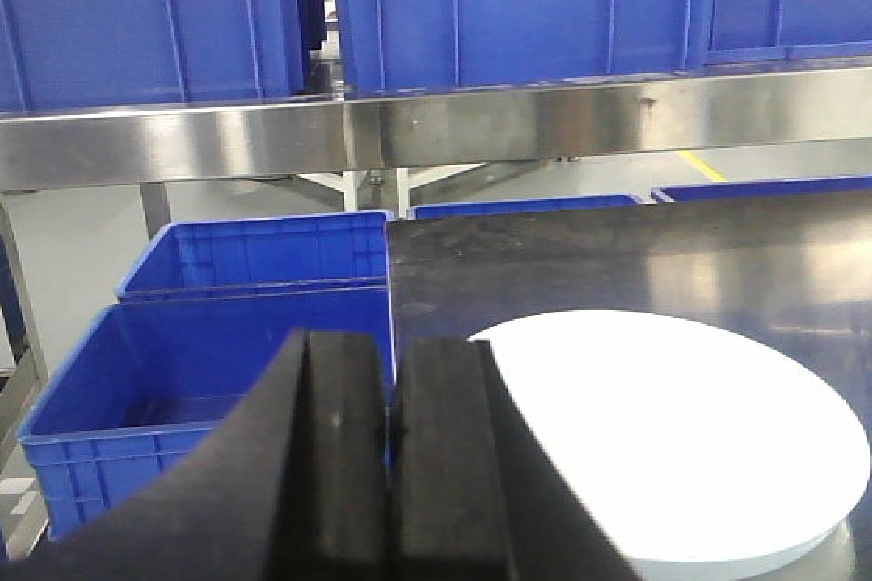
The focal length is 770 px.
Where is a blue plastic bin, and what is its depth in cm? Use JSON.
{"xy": [159, 369], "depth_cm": 113.4}
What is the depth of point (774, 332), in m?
0.438
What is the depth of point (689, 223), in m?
0.597
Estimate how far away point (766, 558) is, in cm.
26.8
